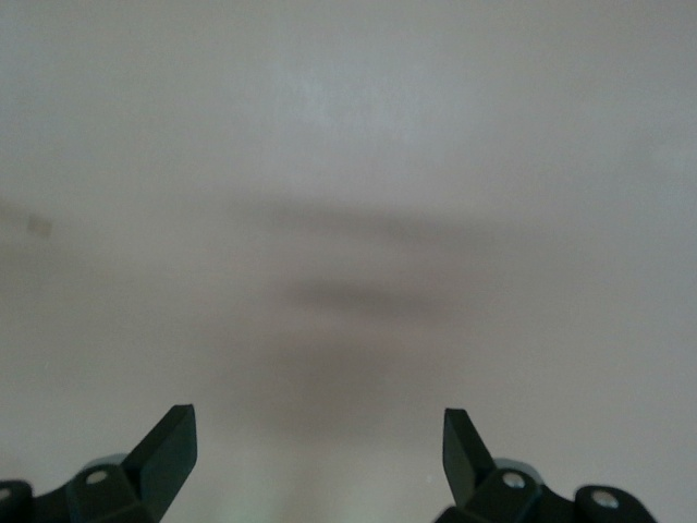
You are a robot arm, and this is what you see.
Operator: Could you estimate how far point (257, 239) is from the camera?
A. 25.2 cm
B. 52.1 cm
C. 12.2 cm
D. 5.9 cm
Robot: B. 52.1 cm
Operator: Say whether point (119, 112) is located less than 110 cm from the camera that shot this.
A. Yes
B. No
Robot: A. Yes
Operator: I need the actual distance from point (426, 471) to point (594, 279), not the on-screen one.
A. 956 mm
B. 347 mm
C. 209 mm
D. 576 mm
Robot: B. 347 mm
